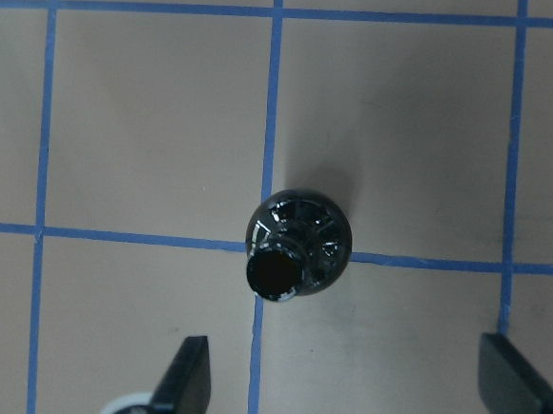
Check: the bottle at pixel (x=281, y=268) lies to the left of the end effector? yes
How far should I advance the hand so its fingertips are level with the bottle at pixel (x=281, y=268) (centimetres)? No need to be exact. 4
